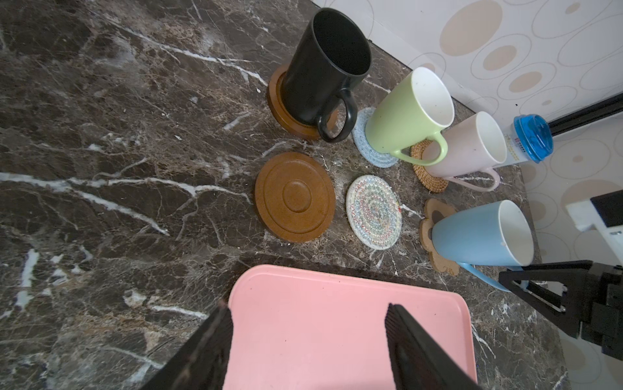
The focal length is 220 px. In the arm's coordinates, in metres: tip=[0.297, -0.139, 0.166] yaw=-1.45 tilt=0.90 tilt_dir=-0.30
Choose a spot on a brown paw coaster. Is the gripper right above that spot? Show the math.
Brown paw coaster: pixel (426, 232)
Going straight down, the gripper lands at: (241, 294)
Offset right in the picture ~ 0.298 m
Offset up in the picture ~ 0.080 m
Picture right, in the arm's axes = (cos(yaw), sin(yaw)) = (cos(-1.45), sin(-1.45)) = (0.121, -0.993)
Picture up, in the arm's axes = (-sin(yaw), cos(yaw)) = (0.993, 0.121)
Move = offset right * picture right + offset up * picture up = 0.298 * (0.121, -0.993) + 0.080 * (0.993, 0.121) = (0.115, -0.286) m
Target = tip + move = (0.297, -0.139) + (0.115, -0.286) = (0.412, -0.425) m
Length of the move = sqrt(0.115**2 + (-0.286)**2) = 0.308 m
Lined up (within 0.02 m)? 0.308 >= 0.02, so no
